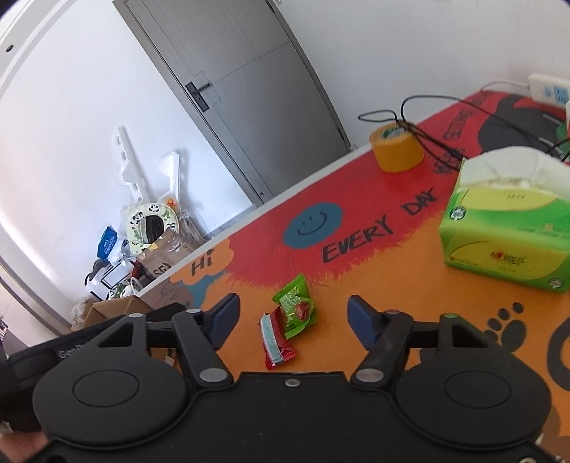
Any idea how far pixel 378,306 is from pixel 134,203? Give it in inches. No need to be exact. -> 70 inches
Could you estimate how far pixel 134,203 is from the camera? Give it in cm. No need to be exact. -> 158 centimetres
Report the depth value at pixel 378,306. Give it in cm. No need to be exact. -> 24 centimetres
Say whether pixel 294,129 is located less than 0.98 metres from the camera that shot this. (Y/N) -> N
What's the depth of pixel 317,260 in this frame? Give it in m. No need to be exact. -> 0.33 metres
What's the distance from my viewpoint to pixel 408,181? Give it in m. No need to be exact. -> 0.35 metres
